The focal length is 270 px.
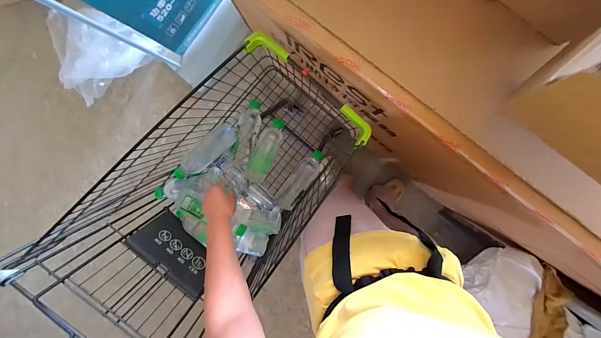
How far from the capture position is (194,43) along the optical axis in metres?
1.113

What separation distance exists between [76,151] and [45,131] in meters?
0.170

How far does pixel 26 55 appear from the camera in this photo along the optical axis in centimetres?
122.9

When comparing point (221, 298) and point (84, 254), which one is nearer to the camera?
point (221, 298)

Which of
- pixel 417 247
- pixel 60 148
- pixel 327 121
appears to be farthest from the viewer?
pixel 60 148

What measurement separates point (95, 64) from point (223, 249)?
1.160m

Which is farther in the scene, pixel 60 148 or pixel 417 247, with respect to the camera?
pixel 60 148

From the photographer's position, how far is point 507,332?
823 millimetres

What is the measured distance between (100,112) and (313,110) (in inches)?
43.28

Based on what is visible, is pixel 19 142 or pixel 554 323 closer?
pixel 554 323

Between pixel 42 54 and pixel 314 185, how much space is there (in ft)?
4.644

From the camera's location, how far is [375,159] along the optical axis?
122.6 centimetres

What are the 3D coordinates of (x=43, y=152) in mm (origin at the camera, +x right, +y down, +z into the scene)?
(-1262, -81, 1313)

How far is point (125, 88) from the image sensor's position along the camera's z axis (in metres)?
1.230

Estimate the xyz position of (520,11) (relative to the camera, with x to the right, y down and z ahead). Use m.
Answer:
(0.343, -0.247, 0.419)

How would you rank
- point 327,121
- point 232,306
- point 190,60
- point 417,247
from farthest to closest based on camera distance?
point 190,60, point 327,121, point 417,247, point 232,306

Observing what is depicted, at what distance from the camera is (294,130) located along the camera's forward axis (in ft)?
2.649

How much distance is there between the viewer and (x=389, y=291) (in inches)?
13.74

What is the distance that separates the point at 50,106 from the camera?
1.270 m

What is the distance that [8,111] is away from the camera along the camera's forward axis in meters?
1.296

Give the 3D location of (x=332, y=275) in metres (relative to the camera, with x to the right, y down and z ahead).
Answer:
(0.051, 0.169, 0.425)

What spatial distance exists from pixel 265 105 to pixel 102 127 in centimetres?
97.6

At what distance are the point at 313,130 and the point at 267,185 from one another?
22.4 cm
